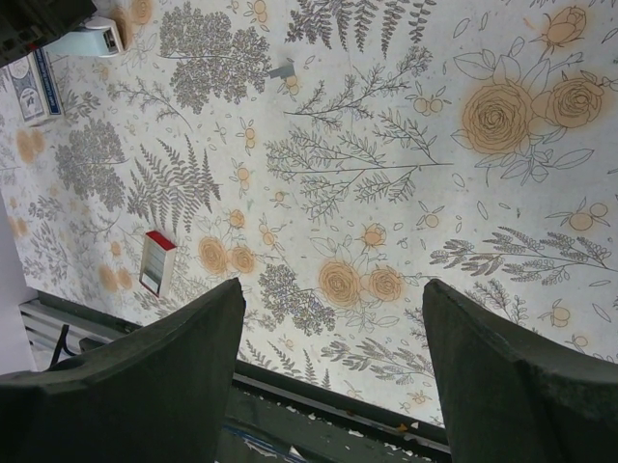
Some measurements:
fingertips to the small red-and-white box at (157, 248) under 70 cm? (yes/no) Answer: Yes
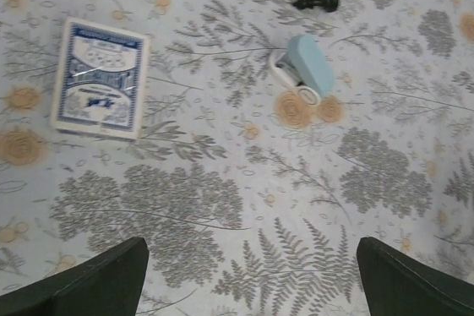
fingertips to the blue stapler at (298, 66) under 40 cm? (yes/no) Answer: Yes
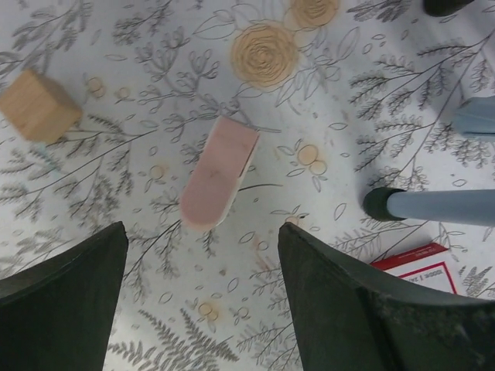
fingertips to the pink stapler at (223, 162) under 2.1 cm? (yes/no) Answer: No
